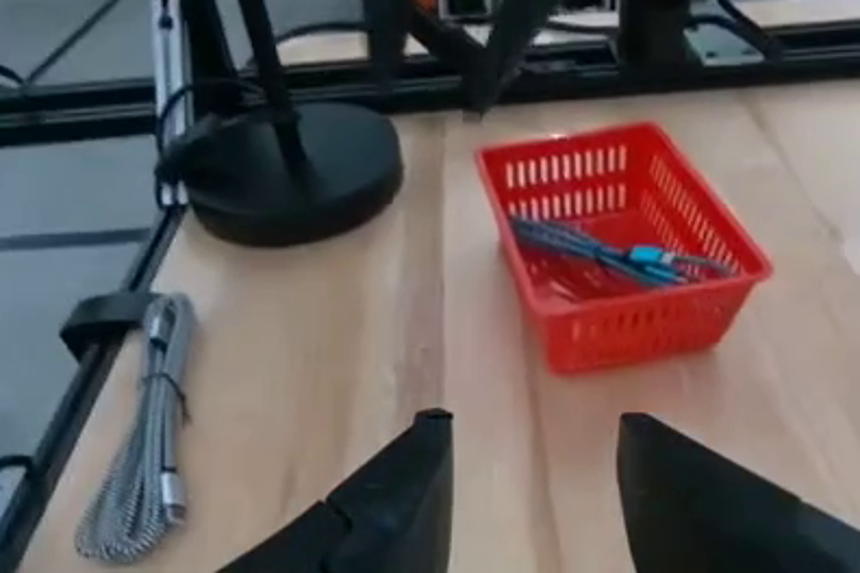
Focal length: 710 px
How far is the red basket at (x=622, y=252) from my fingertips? 11.4 in from the fingertips.
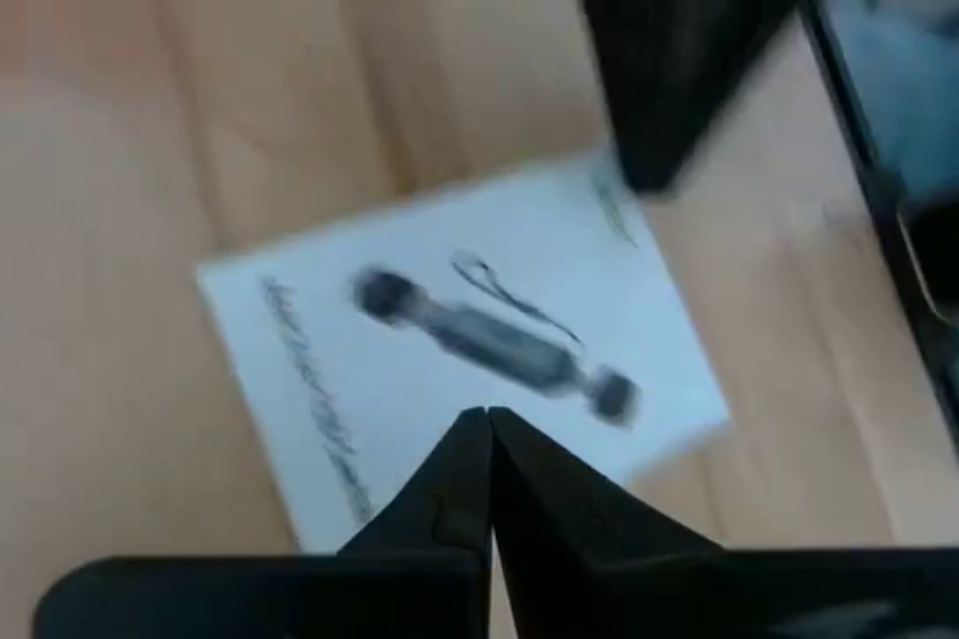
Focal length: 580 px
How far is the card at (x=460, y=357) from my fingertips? 1.5 in from the fingertips.
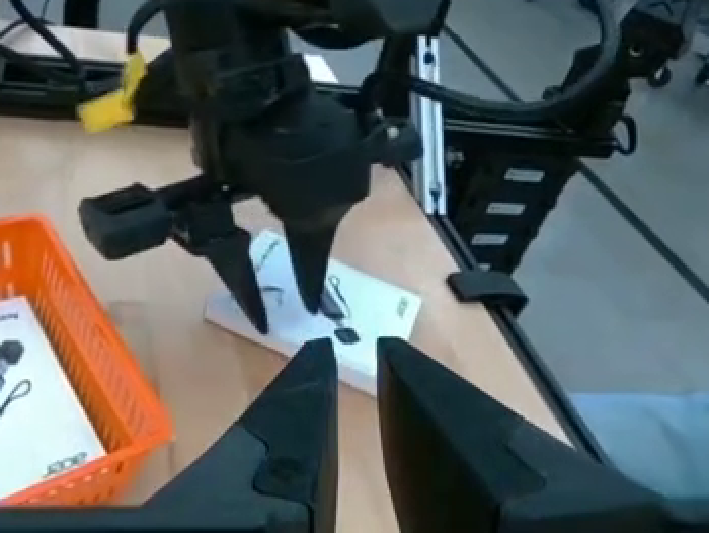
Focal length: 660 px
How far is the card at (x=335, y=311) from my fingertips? 12.0 in from the fingertips.
